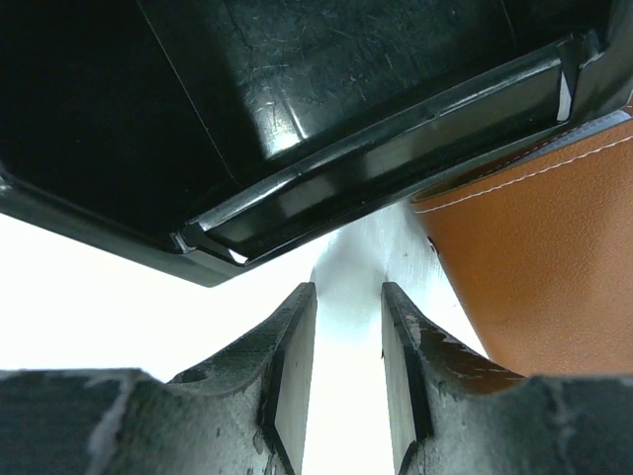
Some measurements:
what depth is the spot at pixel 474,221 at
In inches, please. Around 4.6 in
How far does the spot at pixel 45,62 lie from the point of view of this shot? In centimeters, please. Around 9.4 cm
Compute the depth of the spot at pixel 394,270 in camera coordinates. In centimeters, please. Around 14.8 cm
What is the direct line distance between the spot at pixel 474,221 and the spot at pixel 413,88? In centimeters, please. Around 4.5 cm
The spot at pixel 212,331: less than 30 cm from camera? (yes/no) Yes
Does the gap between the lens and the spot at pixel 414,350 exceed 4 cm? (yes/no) Yes
